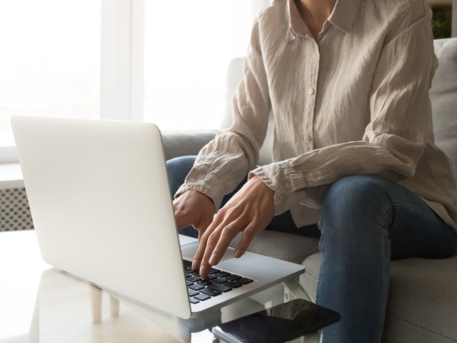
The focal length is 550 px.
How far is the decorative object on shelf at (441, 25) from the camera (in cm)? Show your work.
Opposite edges: (441, 7), (442, 38)
True span ~ 14.9 cm
Apparent span = sqrt((442 - 441)**2 + (38 - 7)**2) = 31 px
Distance from the camera = focal length * true span / apparent span = 550 * 14.9 / 31 = 264.4 cm
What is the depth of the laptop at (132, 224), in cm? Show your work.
Opposite edges: (14, 117), (212, 311)
True span ~ 32.4 cm
Apparent span = sqrt((212 - 14)**2 + (311 - 117)**2) = 277 px
Distance from the camera = focal length * true span / apparent span = 550 * 32.4 / 277 = 64.3 cm
